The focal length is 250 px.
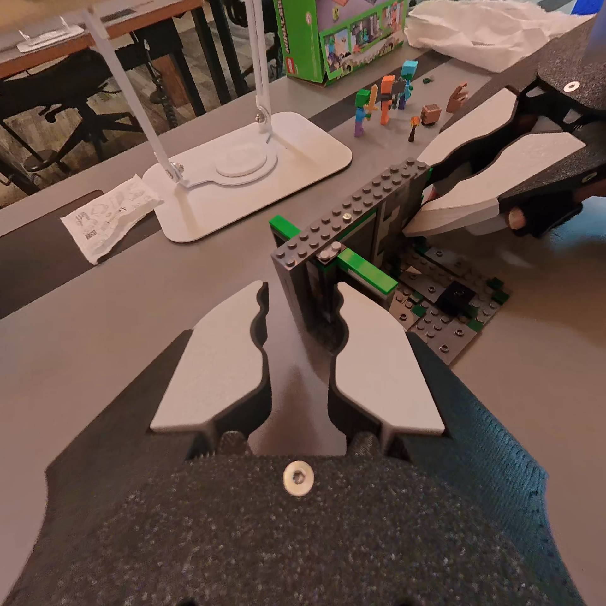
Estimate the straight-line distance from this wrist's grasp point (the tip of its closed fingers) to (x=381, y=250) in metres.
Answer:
0.075

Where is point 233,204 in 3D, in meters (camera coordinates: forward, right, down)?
(0.272, -0.074, -0.105)

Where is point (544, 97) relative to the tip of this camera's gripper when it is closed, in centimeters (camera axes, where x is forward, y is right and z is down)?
(0.3, 14.1, -11.0)

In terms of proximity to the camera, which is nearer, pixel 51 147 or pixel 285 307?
pixel 285 307

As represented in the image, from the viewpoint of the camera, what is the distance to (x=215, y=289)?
0.222 metres

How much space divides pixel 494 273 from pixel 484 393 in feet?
0.314

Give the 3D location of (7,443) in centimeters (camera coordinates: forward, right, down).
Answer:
(17.5, -20.3, 9.7)

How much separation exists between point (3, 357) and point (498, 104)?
1.351ft

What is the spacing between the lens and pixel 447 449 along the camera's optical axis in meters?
0.058

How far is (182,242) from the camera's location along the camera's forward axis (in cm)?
25.6

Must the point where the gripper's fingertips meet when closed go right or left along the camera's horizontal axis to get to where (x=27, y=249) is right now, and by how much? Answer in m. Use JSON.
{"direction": "left", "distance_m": 0.302}

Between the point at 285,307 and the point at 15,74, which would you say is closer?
the point at 285,307

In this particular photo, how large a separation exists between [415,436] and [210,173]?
33.1 centimetres

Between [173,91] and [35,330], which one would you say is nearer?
[35,330]

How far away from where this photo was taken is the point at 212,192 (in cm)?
28.6

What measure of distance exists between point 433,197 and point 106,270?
1.009 feet

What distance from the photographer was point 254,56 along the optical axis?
0.896 ft

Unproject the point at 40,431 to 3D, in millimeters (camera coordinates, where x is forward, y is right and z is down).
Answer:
(177, -183, 89)

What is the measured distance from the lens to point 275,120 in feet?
1.157

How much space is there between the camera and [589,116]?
131mm

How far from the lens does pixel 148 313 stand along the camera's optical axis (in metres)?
0.217

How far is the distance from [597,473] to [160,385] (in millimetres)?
210

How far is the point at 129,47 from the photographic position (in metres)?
1.072

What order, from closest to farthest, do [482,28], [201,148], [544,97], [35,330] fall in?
[544,97] < [35,330] < [201,148] < [482,28]

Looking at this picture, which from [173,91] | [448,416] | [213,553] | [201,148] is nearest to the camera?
[213,553]

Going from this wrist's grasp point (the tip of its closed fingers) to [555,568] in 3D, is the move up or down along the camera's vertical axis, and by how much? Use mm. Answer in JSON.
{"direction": "down", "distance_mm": 53}

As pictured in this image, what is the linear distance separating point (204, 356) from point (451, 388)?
75 mm
